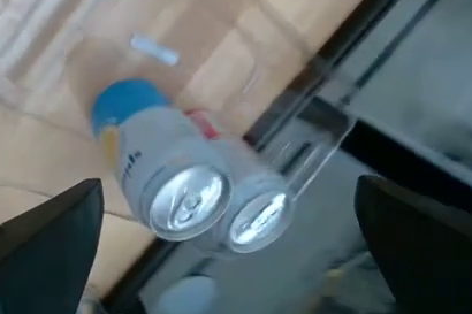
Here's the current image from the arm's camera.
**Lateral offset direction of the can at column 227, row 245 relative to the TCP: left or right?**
right

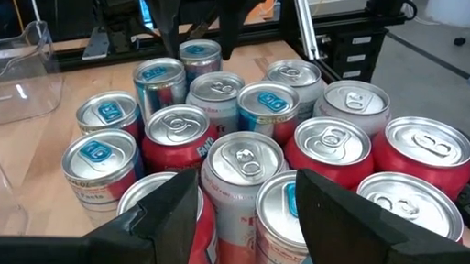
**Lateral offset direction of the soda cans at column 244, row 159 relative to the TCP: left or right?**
right

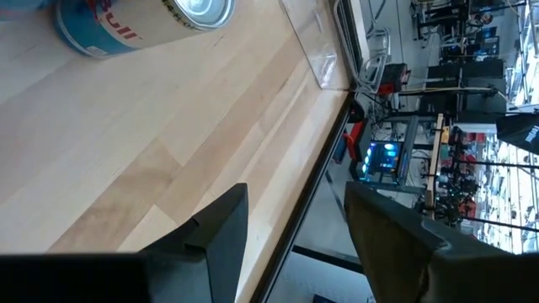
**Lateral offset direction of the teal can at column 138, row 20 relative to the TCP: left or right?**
left

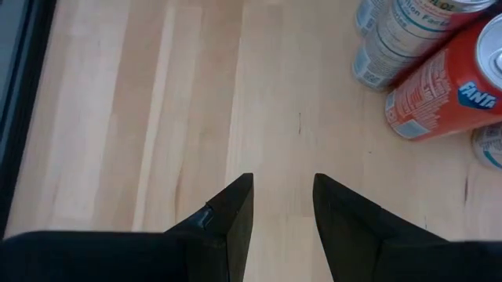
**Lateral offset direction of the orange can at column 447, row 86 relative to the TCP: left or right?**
right

